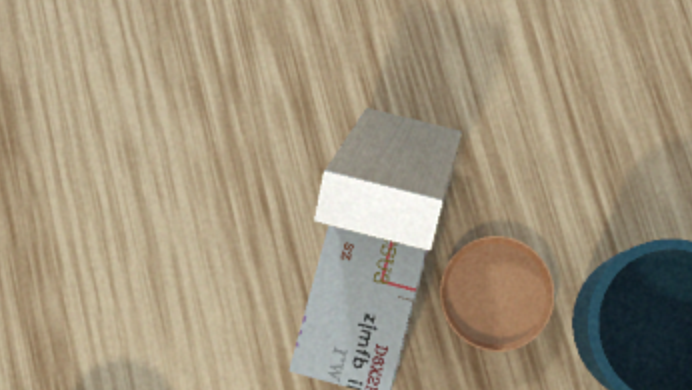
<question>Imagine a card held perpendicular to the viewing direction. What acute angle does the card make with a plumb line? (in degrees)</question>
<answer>81</answer>
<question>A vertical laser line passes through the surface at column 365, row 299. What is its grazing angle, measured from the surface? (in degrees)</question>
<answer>90</answer>
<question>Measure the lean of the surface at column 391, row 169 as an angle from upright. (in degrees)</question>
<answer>30</answer>
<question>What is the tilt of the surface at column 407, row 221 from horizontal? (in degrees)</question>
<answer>30</answer>
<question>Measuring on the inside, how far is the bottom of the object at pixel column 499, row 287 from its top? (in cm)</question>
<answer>0.7</answer>
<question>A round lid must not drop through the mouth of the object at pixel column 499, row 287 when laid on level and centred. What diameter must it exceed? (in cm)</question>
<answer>5.5</answer>
